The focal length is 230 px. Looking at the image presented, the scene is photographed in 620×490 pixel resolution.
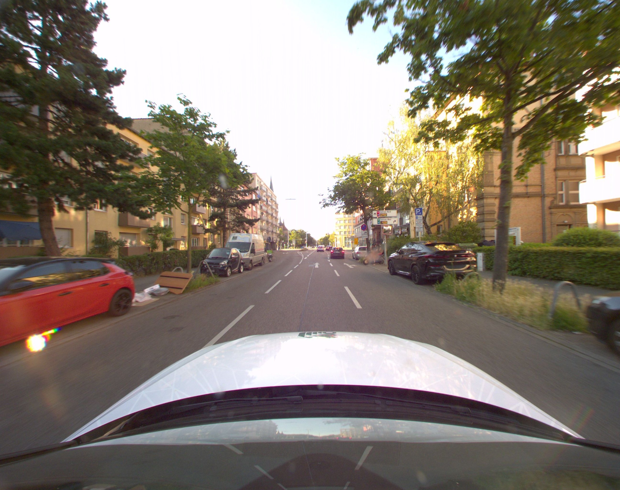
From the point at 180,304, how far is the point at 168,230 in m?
18.8

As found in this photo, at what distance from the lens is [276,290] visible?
8.11 meters

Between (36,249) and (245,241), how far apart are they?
11.2 m

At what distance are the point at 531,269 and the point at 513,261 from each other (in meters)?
0.77

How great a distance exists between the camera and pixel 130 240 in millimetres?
20905

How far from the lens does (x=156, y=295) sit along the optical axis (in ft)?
25.3

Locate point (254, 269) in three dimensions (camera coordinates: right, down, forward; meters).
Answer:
(-4.33, 1.81, 16.72)

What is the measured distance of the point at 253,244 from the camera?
669 inches

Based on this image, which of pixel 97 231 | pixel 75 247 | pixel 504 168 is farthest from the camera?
pixel 97 231

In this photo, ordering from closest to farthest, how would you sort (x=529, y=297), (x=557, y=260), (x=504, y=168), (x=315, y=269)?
(x=529, y=297) → (x=504, y=168) → (x=557, y=260) → (x=315, y=269)

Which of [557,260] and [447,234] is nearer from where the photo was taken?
[557,260]

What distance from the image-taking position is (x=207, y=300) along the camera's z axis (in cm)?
702

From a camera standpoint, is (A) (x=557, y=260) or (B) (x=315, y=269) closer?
(A) (x=557, y=260)

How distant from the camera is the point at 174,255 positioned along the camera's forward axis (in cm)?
1479

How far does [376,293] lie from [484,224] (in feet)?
54.5

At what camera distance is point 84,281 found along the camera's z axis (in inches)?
186

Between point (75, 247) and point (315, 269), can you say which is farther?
point (75, 247)

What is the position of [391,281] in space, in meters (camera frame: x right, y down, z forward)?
(3.23, 1.56, 9.63)

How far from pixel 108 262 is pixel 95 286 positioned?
0.70m

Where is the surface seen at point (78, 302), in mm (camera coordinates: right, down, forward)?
(-4566, 1120, 4498)

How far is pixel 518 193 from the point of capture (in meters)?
18.5

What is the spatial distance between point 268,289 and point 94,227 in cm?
1746

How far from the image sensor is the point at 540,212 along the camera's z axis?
18350 millimetres
